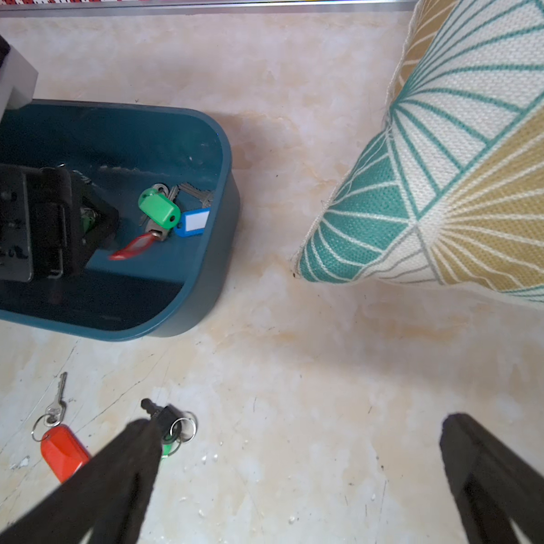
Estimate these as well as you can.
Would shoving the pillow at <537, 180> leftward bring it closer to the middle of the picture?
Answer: yes
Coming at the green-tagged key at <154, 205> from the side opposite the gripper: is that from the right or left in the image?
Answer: left
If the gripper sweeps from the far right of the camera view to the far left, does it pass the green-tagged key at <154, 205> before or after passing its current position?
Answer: after
